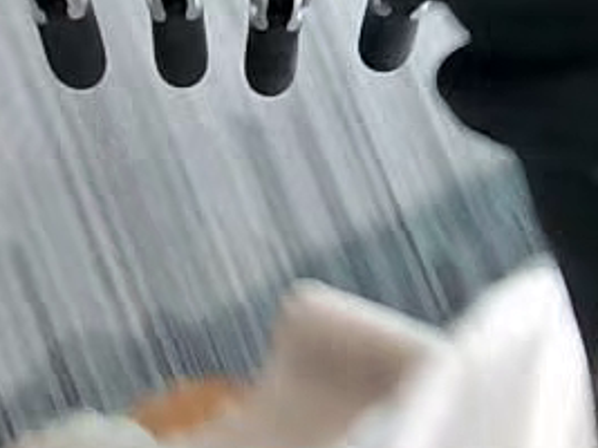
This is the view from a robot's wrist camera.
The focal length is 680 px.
pixel (81, 68) z distance from camera	16.1 cm
pixel (572, 101) z distance from camera	6.8 cm
real distance pixel (572, 101) to pixel (567, 207)	1.5 cm
